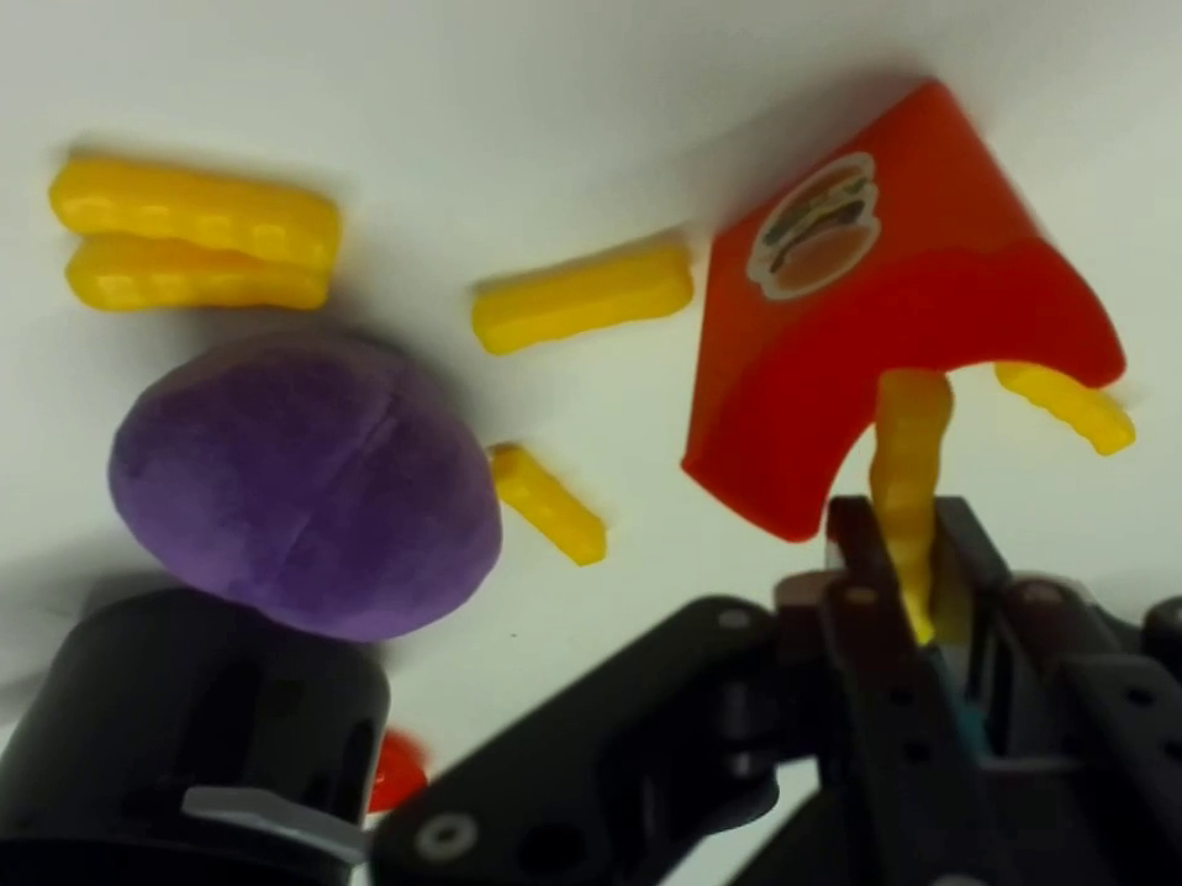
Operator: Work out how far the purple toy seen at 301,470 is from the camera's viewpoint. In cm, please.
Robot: 19.8
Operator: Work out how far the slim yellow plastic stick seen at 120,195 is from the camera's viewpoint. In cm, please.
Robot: 18.6
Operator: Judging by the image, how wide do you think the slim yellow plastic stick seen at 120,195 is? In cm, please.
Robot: 1.5
